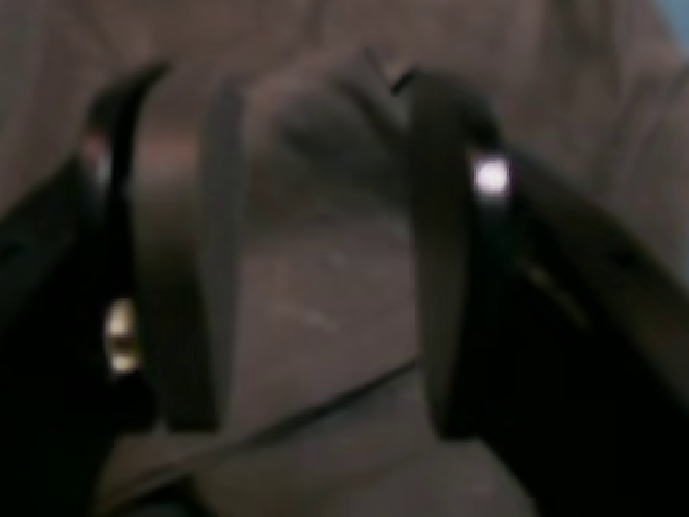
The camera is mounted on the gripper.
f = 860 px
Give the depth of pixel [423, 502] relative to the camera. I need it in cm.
21.5cm
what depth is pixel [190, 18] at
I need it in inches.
10.5in
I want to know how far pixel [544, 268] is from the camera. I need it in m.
0.083m
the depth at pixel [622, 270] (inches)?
3.1in
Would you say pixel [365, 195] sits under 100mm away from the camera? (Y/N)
N
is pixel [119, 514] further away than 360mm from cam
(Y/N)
N
